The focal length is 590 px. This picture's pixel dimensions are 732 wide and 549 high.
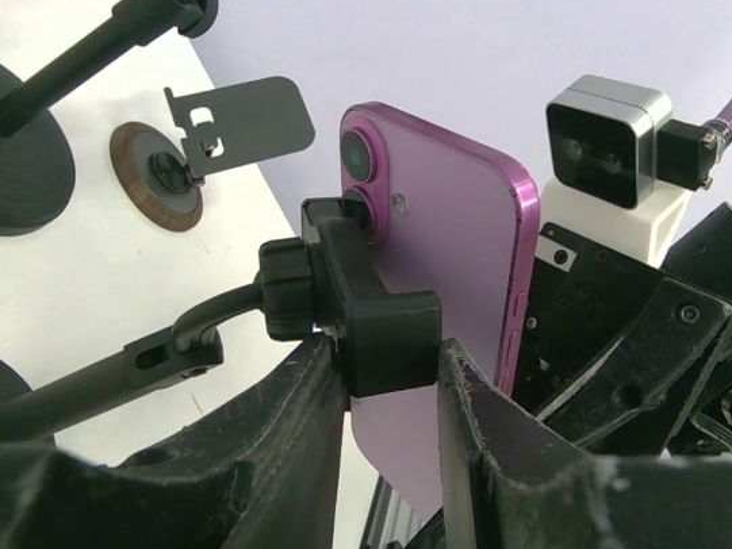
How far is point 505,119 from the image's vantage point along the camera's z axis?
2.124 ft

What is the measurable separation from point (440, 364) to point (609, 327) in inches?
4.86

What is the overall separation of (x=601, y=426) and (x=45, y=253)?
318 mm

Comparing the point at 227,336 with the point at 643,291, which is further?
the point at 227,336

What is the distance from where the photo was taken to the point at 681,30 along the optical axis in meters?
0.59

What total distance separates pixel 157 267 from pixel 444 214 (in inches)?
13.32

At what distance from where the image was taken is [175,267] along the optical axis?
45.9 centimetres

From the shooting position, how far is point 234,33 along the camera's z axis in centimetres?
66.7

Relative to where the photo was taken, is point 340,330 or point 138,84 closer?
point 340,330

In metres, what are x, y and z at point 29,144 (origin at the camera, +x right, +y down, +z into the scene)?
(-0.194, -0.076, 0.353)

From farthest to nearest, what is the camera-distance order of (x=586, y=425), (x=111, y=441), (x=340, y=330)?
(x=111, y=441) > (x=586, y=425) > (x=340, y=330)

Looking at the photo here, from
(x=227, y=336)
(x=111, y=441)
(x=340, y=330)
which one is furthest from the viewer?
(x=227, y=336)

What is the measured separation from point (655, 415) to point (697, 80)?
559 mm

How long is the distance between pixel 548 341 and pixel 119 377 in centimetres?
16.1

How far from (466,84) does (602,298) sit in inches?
18.85

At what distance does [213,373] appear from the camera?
0.45 meters

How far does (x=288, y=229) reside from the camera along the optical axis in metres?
0.67

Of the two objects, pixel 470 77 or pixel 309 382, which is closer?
pixel 309 382

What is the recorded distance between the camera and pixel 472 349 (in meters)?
0.16

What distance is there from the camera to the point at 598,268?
0.720 feet

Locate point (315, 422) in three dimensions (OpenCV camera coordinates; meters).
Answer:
(-0.007, 0.022, 0.089)

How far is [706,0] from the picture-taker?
0.58 m

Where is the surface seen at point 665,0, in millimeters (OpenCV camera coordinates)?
(310, -284, 585)
